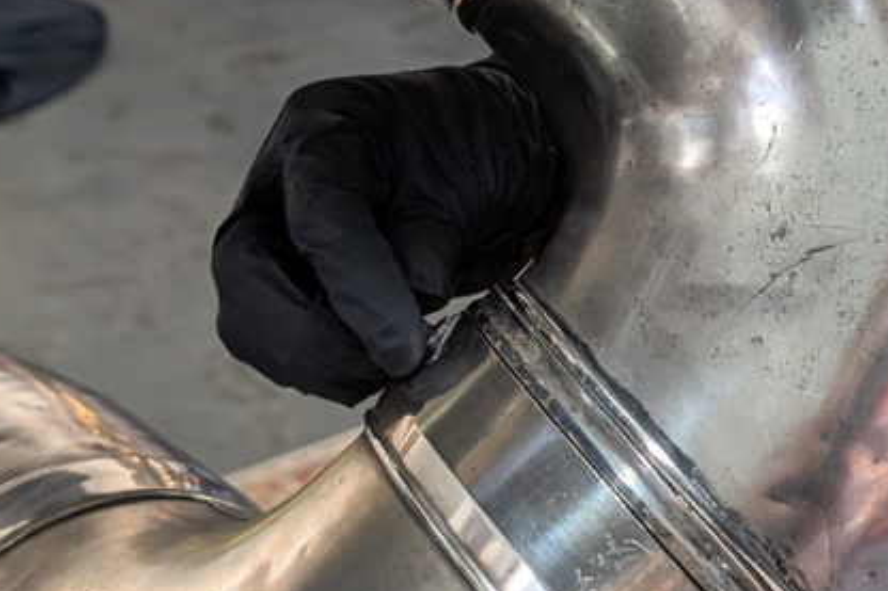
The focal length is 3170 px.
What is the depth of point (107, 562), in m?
0.967
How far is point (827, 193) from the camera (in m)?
0.899
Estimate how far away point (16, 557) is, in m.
0.979
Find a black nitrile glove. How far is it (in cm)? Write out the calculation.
Pixel: (378, 220)
Edges: (231, 355), (530, 90)
Size in the image = sqrt((530 - 231)^2 + (355 - 90)^2) = 400 px
True size: about 12.7 cm
Distance from the camera = focal length * true size / size in the image = 3170 * 12.7 / 400 = 100.6 cm
